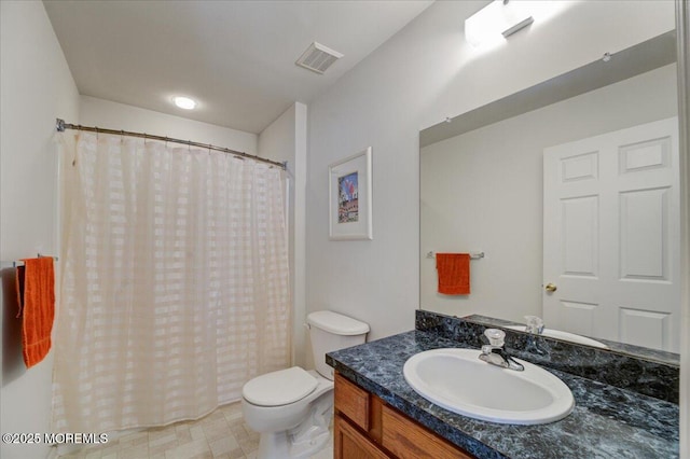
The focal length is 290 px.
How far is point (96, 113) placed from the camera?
2.37 m

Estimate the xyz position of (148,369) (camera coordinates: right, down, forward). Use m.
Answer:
(-1.27, 0.90, 1.88)

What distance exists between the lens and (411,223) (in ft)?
4.91

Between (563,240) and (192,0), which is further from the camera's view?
(192,0)

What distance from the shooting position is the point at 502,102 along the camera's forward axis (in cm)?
115

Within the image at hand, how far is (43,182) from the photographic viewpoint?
1.50 metres

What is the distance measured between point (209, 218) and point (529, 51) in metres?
2.03

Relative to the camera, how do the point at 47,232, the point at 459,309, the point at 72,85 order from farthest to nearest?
the point at 72,85
the point at 47,232
the point at 459,309

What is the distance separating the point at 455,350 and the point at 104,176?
2.16 m

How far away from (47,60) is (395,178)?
1925 mm

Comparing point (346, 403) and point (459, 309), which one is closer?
point (346, 403)

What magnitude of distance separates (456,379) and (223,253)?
5.71ft

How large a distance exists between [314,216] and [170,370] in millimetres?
1440

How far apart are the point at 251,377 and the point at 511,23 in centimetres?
260

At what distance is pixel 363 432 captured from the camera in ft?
3.13

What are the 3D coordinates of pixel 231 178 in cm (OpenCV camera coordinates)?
(-86, -39, 221)

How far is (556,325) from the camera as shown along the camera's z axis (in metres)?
1.00

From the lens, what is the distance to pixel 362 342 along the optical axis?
170cm

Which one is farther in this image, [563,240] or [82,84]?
[82,84]

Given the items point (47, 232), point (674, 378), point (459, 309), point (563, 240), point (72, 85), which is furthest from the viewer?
point (72, 85)

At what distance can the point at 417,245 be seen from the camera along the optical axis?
1.46 metres

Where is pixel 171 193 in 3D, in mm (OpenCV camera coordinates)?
(-1171, -244, 1972)

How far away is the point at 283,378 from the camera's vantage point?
168 centimetres
